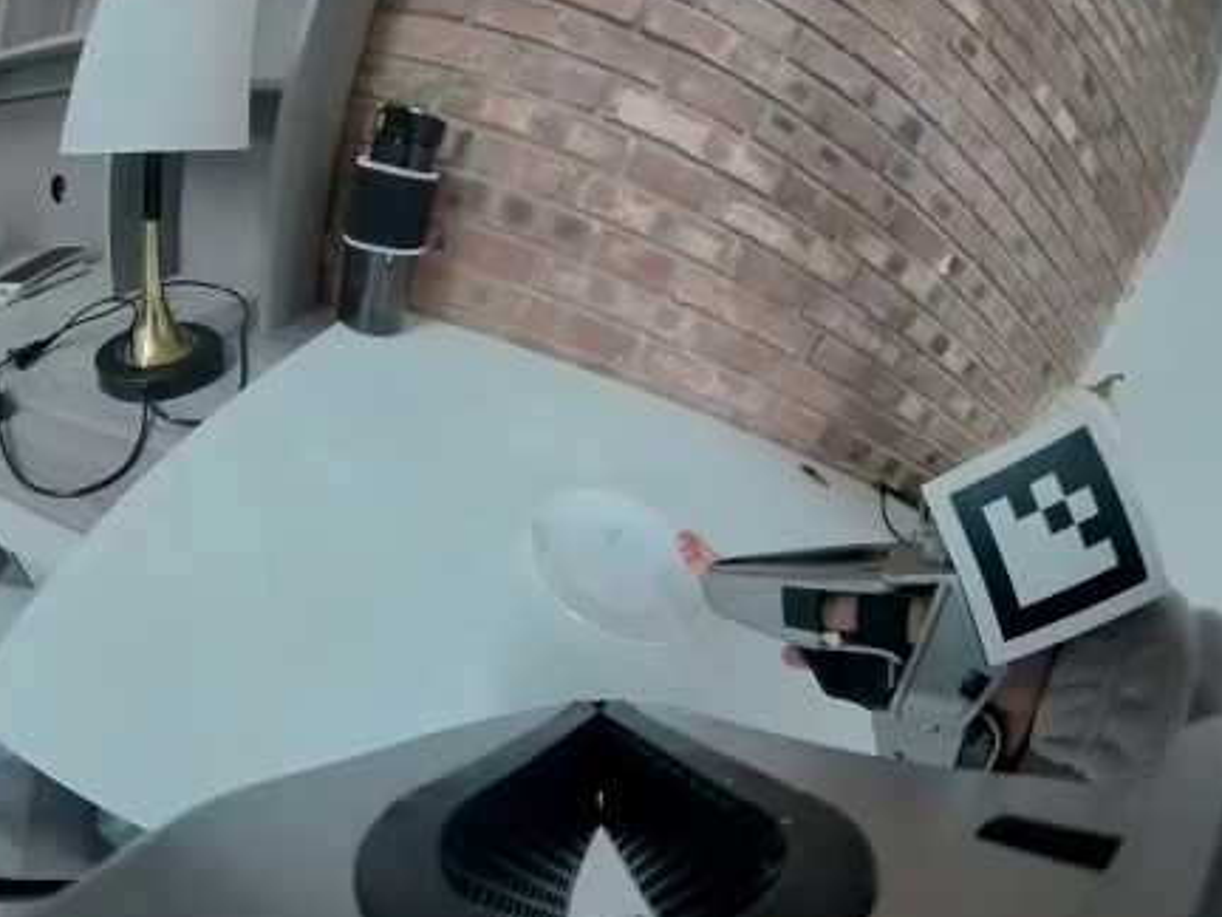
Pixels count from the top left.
Q1. How broad is the plate?
A1. 5.8 inches

Q2. What's the distance from my viewpoint to the black bottle?
A2. 14.3 inches

Q3. The plate — depth?
A3. 12.5 inches

